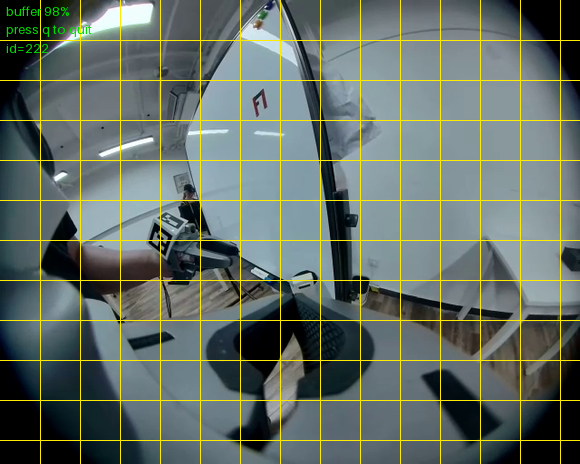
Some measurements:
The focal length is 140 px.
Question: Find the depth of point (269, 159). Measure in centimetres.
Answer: I'd say 32.0 cm.

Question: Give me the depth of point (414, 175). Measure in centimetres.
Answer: Its depth is about 69.6 cm.

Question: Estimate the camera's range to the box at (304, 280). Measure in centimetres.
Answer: It's roughly 33.8 cm from the lens.

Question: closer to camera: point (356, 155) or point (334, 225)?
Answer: That would be point (334, 225).

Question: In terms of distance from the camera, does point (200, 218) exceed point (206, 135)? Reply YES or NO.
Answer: YES

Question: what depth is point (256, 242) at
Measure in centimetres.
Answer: Maybe 54.5 cm.

